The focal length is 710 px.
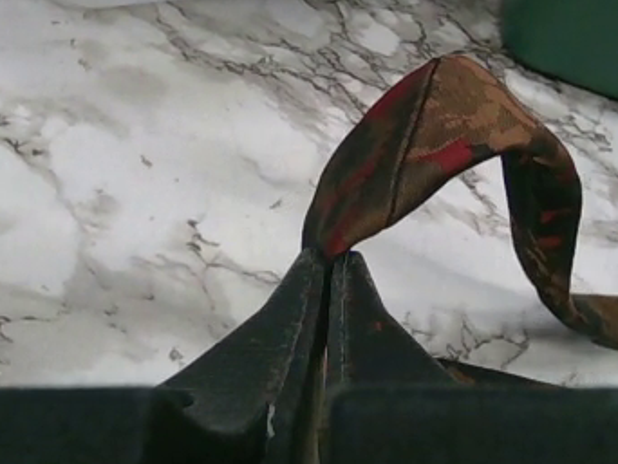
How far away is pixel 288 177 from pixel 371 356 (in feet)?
0.72

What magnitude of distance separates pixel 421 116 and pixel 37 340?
0.17 metres

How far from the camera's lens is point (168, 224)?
0.926 feet

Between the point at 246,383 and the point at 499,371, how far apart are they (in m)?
0.22

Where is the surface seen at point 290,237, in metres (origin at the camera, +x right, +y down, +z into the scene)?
(-0.007, 0.002, 0.293)

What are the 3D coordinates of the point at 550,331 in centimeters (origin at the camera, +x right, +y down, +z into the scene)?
(10.4, 4.3, 30.2)

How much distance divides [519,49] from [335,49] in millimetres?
101

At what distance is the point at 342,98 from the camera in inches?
13.13

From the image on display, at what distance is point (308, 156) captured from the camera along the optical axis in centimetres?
31.3

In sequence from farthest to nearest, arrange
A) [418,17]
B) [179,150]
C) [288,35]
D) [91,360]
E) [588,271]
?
[418,17], [288,35], [588,271], [179,150], [91,360]

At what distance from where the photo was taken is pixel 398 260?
11.80 inches

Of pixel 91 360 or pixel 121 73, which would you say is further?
pixel 121 73

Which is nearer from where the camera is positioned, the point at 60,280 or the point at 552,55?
the point at 60,280

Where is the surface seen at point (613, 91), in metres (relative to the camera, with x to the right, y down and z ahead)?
(0.168, -0.077, 0.373)

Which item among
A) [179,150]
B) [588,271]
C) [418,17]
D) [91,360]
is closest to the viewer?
[91,360]

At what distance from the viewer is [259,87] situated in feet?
1.06

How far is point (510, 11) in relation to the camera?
1.213 ft

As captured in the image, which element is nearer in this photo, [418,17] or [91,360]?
[91,360]

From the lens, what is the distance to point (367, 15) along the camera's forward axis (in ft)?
1.19

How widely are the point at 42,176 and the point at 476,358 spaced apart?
0.18m

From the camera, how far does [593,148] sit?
0.36 metres

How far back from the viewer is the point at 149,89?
30.9cm

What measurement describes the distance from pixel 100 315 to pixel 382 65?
0.596 feet
